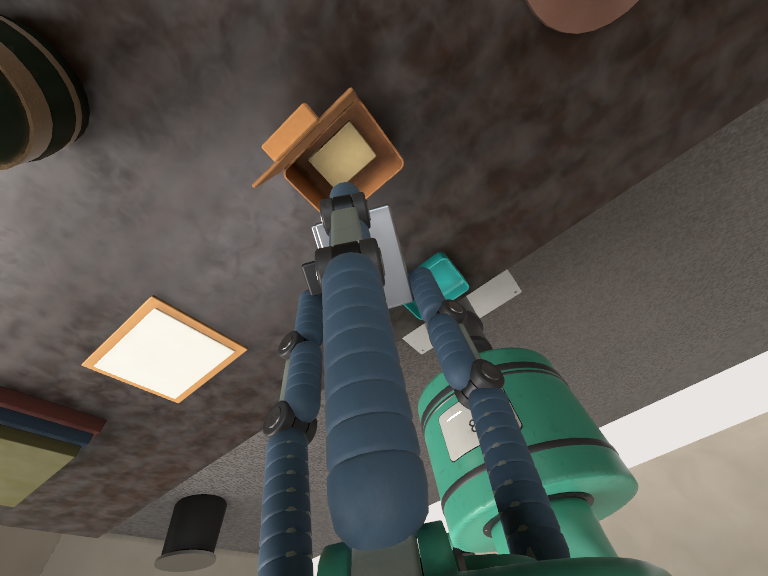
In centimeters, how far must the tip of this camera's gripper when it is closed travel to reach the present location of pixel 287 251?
34.7

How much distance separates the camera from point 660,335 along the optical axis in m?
2.071

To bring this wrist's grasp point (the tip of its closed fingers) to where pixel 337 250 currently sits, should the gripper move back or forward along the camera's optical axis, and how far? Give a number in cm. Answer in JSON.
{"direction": "back", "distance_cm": 8.9}

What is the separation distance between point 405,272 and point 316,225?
2.27 inches

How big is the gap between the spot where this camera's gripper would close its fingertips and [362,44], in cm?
31.8

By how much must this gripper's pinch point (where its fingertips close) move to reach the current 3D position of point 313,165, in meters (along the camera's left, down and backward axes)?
(0.079, -0.150, -0.232)

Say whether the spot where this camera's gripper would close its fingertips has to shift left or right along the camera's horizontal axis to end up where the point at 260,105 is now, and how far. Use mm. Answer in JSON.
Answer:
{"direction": "left", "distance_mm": 134}

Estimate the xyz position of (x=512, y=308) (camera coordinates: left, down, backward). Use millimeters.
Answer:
(-703, 112, -1716)

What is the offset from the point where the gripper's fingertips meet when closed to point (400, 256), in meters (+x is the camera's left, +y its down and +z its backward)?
(-0.022, -0.010, -0.008)

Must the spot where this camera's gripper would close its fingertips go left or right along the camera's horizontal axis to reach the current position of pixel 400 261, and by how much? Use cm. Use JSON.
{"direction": "right", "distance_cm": 2.2}

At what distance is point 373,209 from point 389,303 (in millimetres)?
56

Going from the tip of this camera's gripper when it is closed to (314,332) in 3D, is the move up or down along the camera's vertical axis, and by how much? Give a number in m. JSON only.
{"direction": "down", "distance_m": 0.032}

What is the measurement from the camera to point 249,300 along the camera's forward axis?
1.749ft

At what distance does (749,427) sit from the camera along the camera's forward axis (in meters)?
3.125

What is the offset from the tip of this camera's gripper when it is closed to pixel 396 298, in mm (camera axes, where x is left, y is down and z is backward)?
(-20, 15, -13)

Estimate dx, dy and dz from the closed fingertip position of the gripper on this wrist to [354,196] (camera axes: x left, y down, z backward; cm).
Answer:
(-0.1, -2.7, 5.5)

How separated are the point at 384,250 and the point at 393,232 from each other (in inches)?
0.45

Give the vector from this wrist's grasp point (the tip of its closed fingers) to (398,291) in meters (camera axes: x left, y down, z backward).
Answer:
(-0.021, 0.011, -0.012)

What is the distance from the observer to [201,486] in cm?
236.0

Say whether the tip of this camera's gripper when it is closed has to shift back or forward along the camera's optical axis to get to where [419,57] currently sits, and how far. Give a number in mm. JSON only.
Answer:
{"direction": "forward", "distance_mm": 191}
